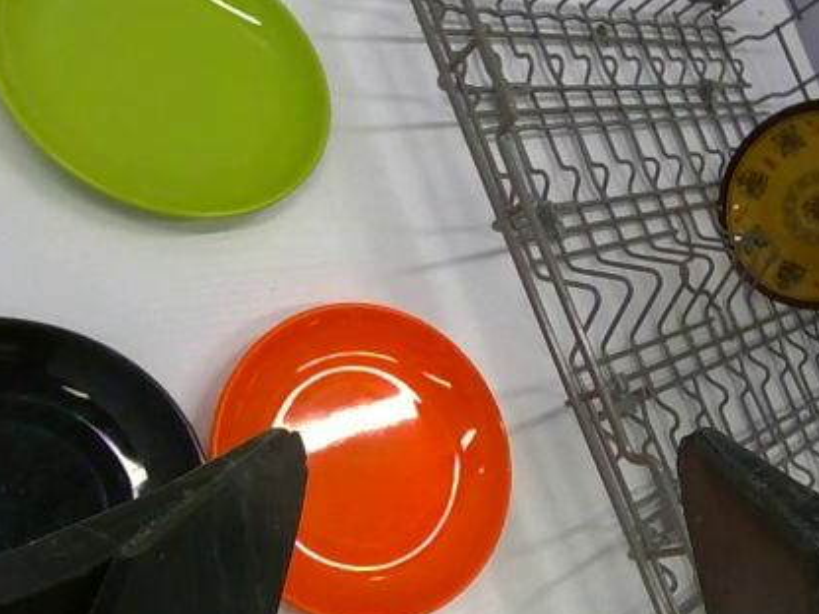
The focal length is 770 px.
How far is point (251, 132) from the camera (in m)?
0.378
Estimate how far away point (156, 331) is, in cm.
32.9
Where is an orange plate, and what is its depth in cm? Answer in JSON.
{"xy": [394, 416], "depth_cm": 38.2}
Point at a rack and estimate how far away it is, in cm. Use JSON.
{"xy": [615, 48], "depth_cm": 58.4}
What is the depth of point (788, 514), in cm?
9.7
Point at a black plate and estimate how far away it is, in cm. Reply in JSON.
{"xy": [24, 429], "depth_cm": 28.6}
